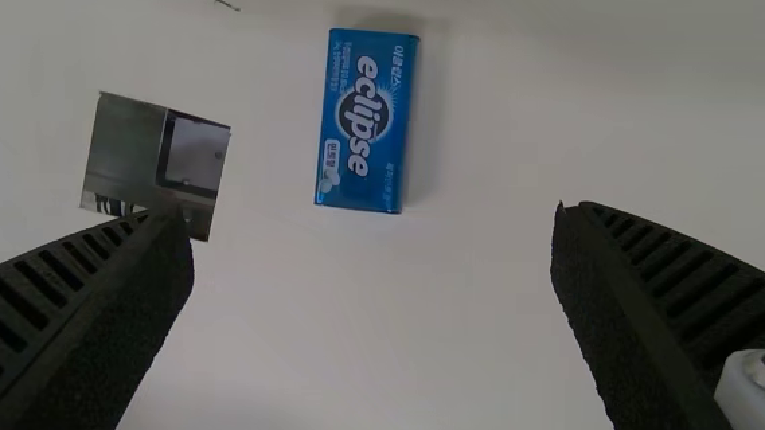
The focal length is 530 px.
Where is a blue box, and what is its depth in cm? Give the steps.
Location: (371, 63)
Edges: (356, 209), (374, 33)
Size in the image = sqrt((374 - 356)^2 + (209 - 33)^2) = 177 px
Physical size: about 7.5 cm
Distance = focal length * physical size / size in the image = 530 * 7.5 / 177 = 22.5 cm
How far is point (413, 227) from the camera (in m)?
0.250
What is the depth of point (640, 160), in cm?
23.5
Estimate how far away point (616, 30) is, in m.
0.231
